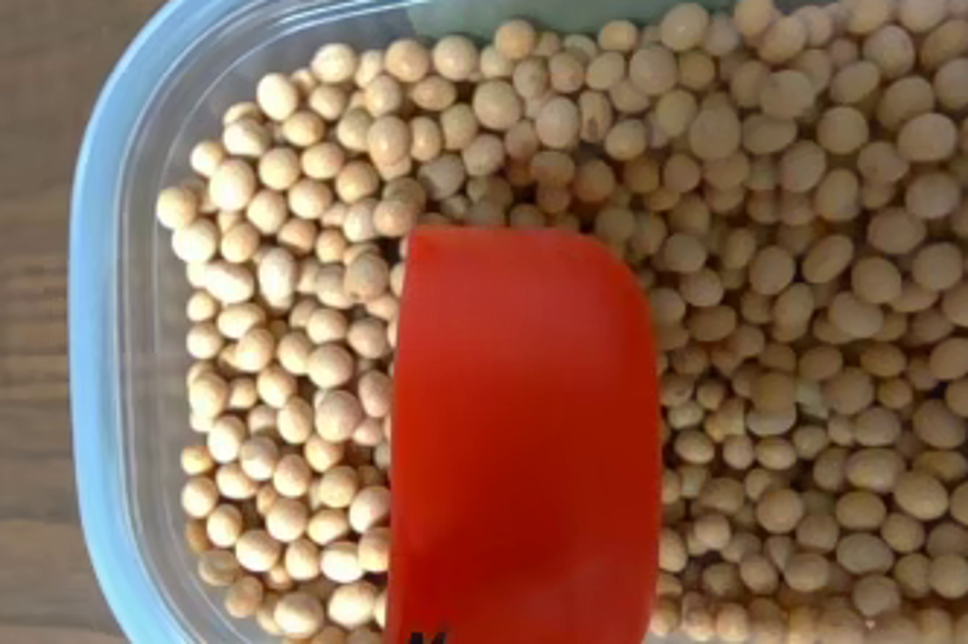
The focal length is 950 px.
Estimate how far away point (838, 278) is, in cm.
13.3
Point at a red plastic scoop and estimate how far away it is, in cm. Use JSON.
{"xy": [529, 406], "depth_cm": 10.8}
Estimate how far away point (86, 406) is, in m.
0.138
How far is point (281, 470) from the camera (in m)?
0.145
